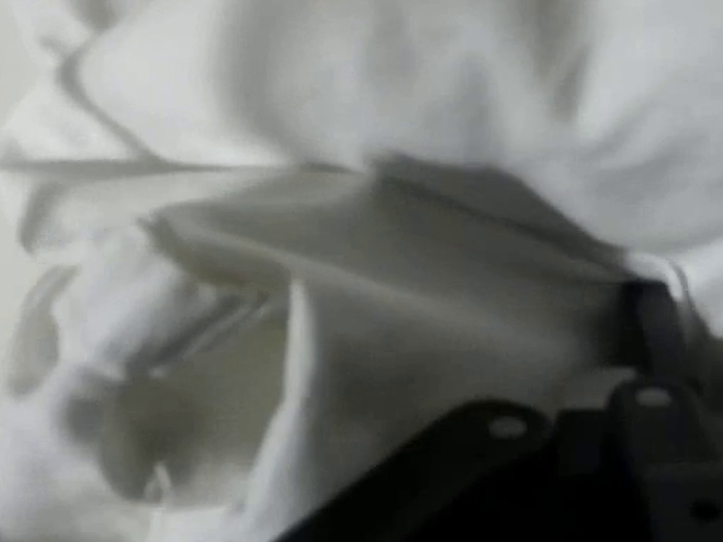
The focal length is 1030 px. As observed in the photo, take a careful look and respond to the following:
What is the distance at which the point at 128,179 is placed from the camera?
15.6 centimetres

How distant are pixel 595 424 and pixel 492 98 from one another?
44mm

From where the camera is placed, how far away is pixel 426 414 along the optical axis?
13.8 centimetres

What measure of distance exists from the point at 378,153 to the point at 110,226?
4.0 cm

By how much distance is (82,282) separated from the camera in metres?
0.150

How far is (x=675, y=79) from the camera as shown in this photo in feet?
0.408

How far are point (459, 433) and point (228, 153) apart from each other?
54 millimetres

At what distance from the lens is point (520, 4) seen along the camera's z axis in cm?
12.9

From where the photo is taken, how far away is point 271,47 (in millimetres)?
138

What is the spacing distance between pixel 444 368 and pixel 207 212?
1.49 inches

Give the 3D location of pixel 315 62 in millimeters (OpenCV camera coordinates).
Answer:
(-6, -28, 138)

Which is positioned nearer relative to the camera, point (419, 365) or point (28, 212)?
point (419, 365)

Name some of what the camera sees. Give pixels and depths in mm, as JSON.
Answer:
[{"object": "crumpled white cloth", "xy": [501, 47], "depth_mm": 131}]

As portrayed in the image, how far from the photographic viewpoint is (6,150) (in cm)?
16.5

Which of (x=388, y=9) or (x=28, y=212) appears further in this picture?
(x=28, y=212)

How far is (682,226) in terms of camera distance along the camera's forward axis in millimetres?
138

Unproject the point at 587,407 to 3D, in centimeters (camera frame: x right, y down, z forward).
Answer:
(3.1, 1.9, 13.7)

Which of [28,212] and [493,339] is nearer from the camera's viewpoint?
[493,339]
